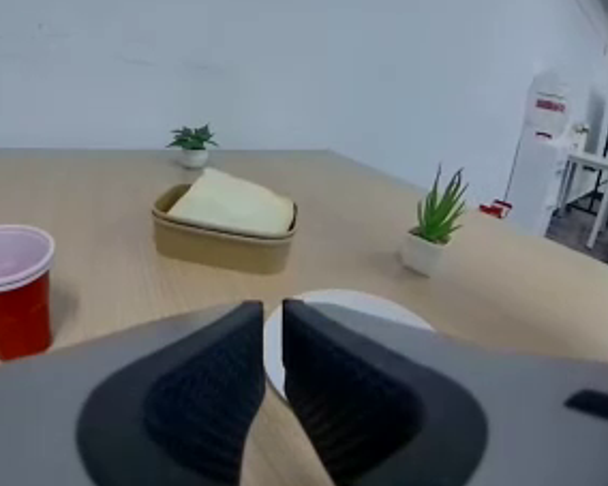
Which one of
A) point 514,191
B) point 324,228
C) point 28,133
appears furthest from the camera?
point 514,191

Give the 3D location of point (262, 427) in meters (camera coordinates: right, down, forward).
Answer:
(-0.024, 0.120, 0.206)

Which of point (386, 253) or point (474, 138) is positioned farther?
point (474, 138)

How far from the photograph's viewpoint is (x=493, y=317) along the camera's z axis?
34.1 centimetres

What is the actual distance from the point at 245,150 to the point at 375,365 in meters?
0.874

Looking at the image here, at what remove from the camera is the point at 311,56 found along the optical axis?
89.2cm

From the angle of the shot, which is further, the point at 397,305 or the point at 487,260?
the point at 487,260

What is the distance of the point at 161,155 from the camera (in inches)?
28.23

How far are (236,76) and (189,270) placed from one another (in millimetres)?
674

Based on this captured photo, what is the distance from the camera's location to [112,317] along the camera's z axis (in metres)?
0.254

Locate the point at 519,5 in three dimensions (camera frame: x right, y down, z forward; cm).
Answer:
(139.7, -134.1, 145.6)

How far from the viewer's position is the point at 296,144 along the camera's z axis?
100.9cm

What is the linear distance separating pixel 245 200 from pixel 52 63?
2.091 feet

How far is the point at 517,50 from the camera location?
1.596m

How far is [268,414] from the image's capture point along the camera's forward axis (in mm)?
216

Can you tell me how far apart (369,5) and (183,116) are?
2.500 feet

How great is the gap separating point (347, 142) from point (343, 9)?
46.8cm

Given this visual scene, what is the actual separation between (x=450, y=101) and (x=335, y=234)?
127.5cm

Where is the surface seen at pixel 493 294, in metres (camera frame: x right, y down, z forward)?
(0.229, 0.071, 0.385)

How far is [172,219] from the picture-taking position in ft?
1.071

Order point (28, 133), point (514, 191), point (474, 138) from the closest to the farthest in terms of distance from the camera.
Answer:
point (28, 133) → point (474, 138) → point (514, 191)

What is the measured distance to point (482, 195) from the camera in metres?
1.939

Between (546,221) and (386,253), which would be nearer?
(386,253)
